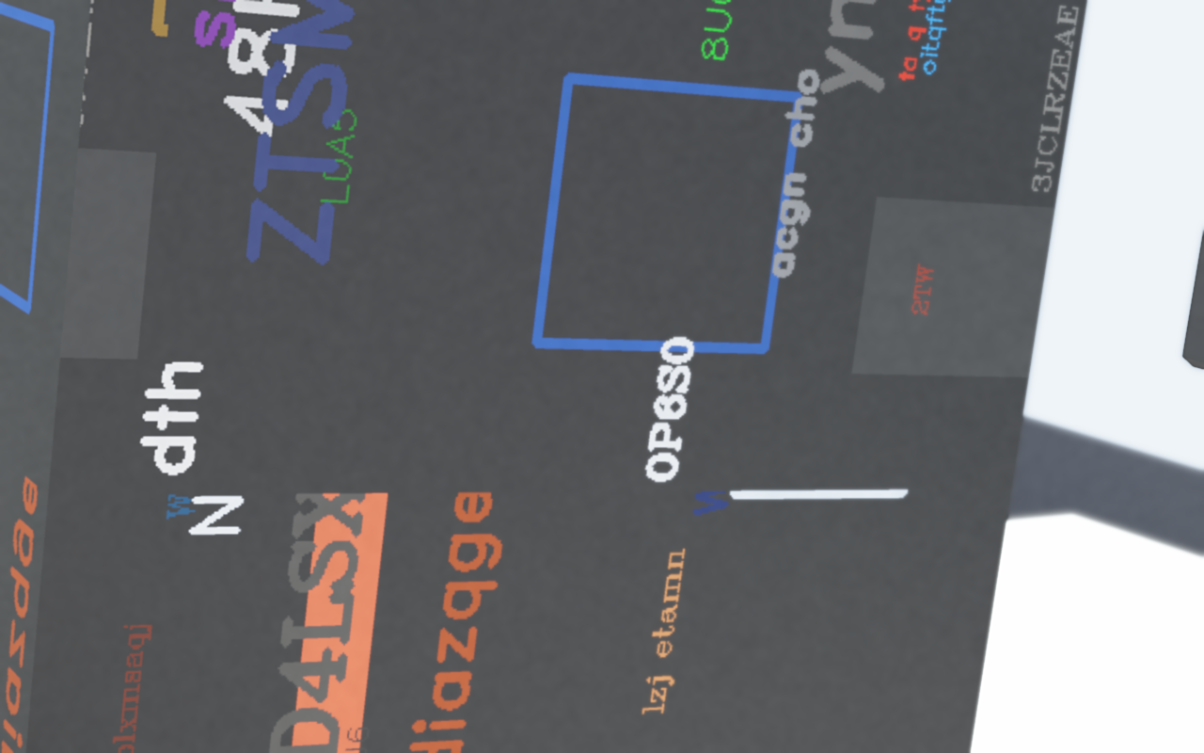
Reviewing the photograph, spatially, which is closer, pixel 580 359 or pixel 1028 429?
pixel 580 359

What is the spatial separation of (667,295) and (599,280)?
0.01m

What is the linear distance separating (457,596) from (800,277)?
72 mm

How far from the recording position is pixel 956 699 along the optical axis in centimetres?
43.9

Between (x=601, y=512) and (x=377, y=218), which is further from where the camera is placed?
(x=601, y=512)

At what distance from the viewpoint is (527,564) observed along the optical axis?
0.39 metres

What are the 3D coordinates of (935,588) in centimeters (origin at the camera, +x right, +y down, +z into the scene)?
(5.5, 3.5, 43.2)

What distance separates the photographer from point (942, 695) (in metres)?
0.44

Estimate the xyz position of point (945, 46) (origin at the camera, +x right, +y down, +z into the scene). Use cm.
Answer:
(5.3, -5.1, 40.9)

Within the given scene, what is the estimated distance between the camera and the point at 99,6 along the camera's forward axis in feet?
1.12

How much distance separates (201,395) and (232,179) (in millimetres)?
30

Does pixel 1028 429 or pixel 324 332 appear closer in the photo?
pixel 324 332

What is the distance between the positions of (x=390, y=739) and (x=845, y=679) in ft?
0.26

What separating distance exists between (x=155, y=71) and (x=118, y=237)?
23 millimetres

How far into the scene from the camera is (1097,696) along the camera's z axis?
24.54 inches

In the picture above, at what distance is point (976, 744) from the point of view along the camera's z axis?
57.6 cm

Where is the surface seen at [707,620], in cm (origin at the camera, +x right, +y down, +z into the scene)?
(1.6, 3.8, 41.1)

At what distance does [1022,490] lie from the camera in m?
5.13

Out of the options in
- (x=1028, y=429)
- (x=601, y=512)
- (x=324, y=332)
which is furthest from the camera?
(x=1028, y=429)

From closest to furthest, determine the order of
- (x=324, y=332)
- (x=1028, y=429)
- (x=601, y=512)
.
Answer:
1. (x=324, y=332)
2. (x=601, y=512)
3. (x=1028, y=429)

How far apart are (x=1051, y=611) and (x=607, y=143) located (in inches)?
13.74

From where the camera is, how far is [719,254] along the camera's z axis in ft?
1.30

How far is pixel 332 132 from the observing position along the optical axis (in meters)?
0.36
